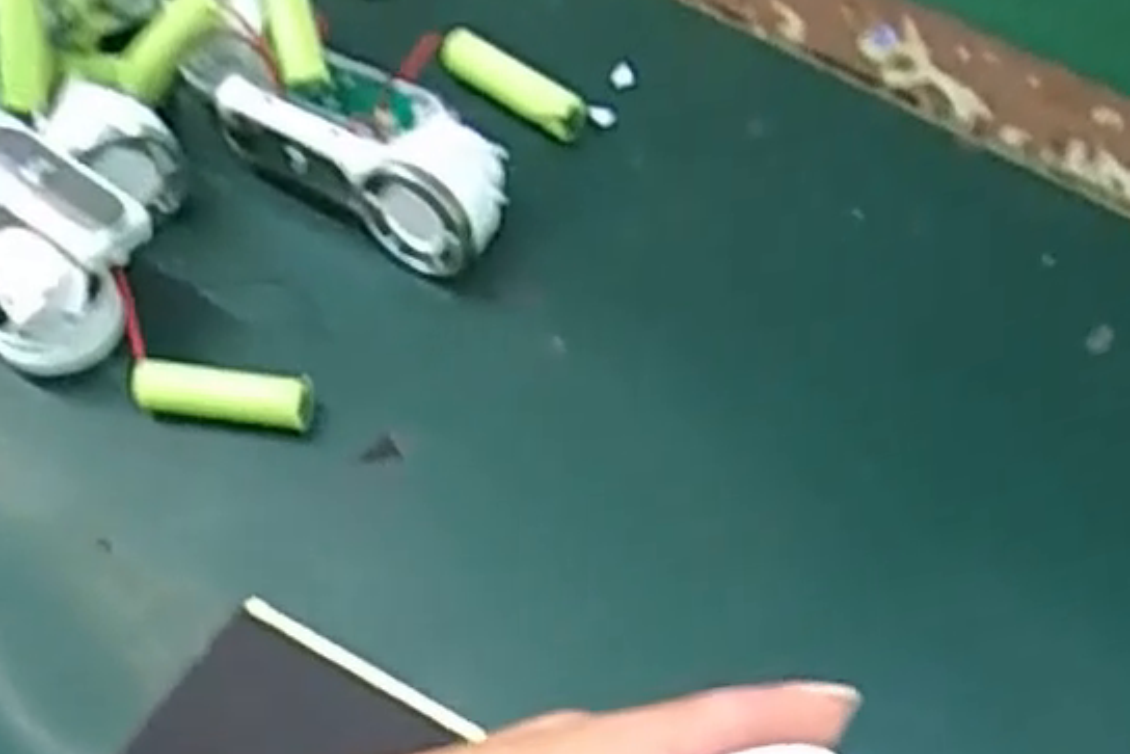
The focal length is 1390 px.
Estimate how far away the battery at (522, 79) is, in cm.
45.9
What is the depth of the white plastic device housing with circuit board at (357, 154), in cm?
43.6
